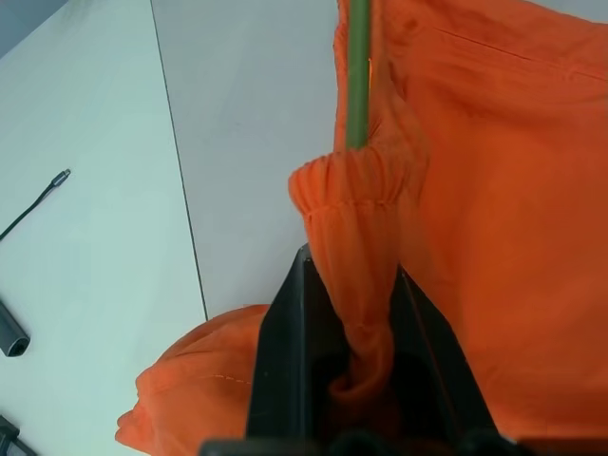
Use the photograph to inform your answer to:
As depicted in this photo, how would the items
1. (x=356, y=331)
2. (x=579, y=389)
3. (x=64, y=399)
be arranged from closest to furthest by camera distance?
1. (x=356, y=331)
2. (x=579, y=389)
3. (x=64, y=399)

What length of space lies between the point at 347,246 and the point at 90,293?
1.263 ft

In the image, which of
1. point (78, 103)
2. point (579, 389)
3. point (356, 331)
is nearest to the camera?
point (356, 331)

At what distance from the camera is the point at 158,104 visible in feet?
1.338

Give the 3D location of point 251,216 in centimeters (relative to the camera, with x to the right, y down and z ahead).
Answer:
(-4.3, -1.3, 31.3)

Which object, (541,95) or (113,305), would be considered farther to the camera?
(113,305)

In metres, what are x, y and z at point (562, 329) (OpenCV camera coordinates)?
(0.123, 0.046, 0.174)

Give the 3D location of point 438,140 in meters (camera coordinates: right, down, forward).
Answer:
(0.080, -0.054, 0.220)

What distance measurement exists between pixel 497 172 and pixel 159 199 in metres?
0.296

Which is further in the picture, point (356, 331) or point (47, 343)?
point (47, 343)

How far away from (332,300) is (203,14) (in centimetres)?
45.4

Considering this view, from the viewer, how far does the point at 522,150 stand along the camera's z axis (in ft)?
0.674

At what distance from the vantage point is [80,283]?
0.383 metres

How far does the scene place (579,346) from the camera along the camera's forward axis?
170 mm

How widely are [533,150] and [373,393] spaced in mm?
195

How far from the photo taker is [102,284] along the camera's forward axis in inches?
14.51

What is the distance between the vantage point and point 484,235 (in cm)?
20.0

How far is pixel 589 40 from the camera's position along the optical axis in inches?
8.09

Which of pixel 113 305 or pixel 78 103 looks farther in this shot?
pixel 78 103

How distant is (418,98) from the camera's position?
22.8 centimetres

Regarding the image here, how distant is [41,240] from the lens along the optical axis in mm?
433

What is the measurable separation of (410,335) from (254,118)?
31.2cm

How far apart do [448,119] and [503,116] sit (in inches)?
1.16
